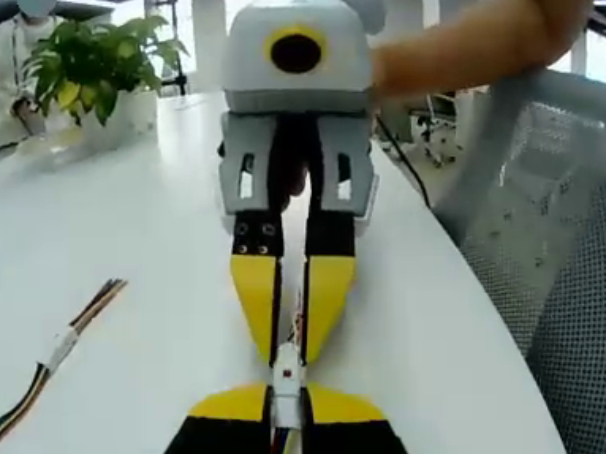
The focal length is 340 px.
Relative to the camera, the potted plant near (97,67) is deeper than the spot at pixel (75,320) by 0.347 m.
The spot at pixel (29,377) sits 0.136 m from the camera.
The spot at pixel (500,223) lies at roughly 0.246 m from the camera.
The white round table near (26,266) lies at a distance from the potted plant near (97,67) of about 0.484 m.
From the viewpoint of this photo, the white round table near (26,266) is 0.241 m away.
The estimated depth of the spot at pixel (87,450) from the camera is 0.106 m.
